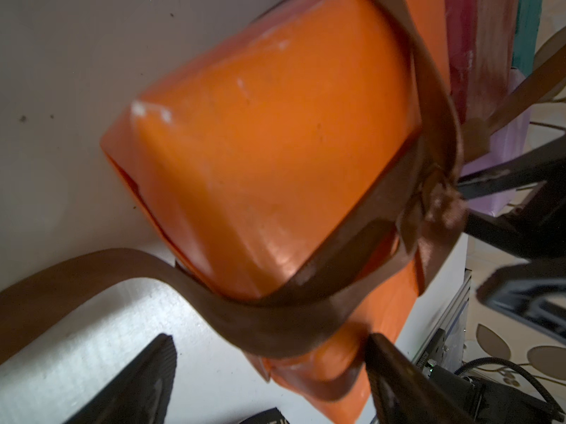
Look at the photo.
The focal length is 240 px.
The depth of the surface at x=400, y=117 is 8 cm.
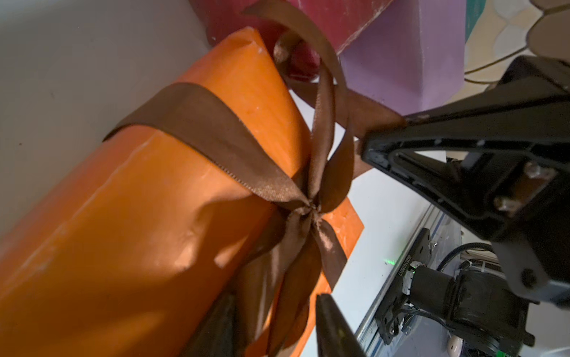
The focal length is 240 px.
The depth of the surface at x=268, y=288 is 9 cm.
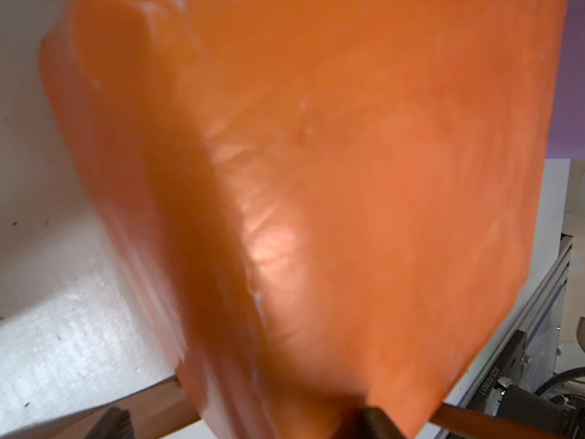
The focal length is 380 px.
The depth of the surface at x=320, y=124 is 6 cm.
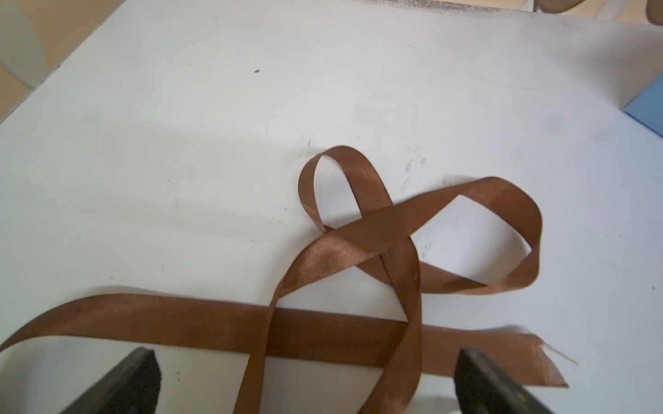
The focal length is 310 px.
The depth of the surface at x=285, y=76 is 26 cm.
